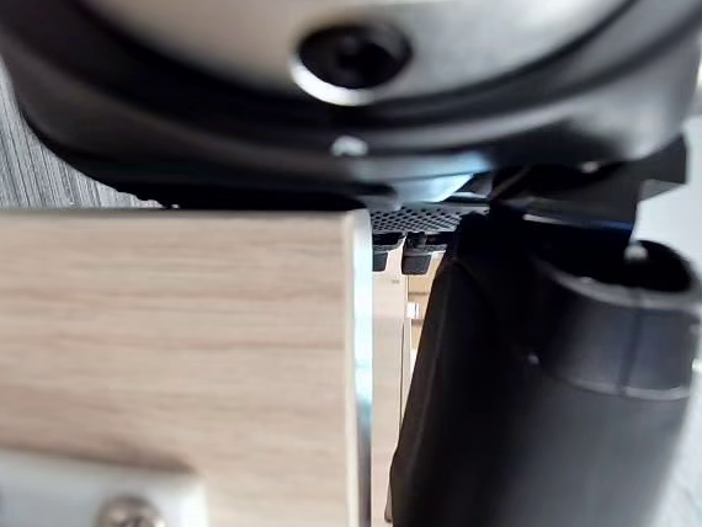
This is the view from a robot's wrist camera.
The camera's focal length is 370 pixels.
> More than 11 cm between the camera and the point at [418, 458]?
no
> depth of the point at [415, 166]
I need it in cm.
about 5.2 cm
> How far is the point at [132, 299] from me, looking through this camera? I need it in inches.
about 2.0 in
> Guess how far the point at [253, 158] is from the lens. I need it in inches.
about 2.0 in
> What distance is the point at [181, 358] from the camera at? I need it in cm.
about 5.0 cm
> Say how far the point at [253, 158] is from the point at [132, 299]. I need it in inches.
about 1.0 in
